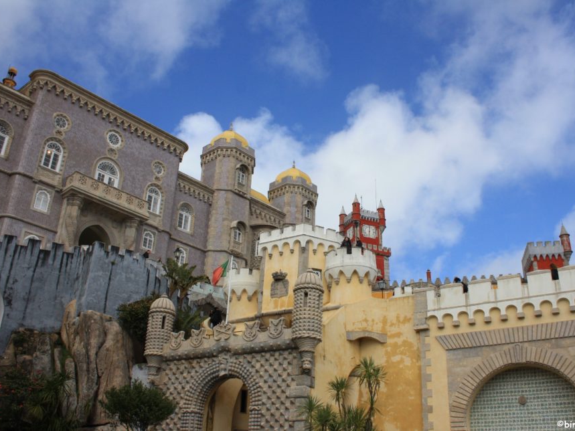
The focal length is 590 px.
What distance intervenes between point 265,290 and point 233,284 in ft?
6.99

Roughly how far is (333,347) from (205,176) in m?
27.9

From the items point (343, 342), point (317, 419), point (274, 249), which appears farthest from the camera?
point (274, 249)

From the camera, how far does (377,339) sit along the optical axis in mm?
22317

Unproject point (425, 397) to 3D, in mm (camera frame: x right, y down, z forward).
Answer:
(4812, 6365, 20471)

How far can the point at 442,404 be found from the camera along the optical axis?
20.1 metres

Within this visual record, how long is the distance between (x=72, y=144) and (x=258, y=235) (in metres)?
16.2

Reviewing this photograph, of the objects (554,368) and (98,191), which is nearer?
(554,368)

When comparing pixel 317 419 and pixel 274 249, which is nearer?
pixel 317 419

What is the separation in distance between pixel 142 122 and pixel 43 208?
954 centimetres

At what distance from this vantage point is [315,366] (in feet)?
67.2

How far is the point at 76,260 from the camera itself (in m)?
27.9

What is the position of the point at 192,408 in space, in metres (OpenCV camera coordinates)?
(-3.58, 7.27, 22.29)

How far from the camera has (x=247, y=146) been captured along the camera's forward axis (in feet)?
158

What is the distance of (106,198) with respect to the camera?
36142mm

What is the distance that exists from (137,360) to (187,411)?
4640 millimetres

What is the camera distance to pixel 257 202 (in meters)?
48.3

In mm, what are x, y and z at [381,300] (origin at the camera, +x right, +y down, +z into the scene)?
(3730, 3345, 23216)

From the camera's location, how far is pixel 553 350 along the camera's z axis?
18.9 m

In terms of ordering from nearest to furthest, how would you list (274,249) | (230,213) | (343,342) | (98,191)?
(343,342) → (274,249) → (98,191) → (230,213)

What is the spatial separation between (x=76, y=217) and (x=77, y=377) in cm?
1346

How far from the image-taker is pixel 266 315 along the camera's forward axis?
28656mm

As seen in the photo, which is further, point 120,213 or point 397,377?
point 120,213
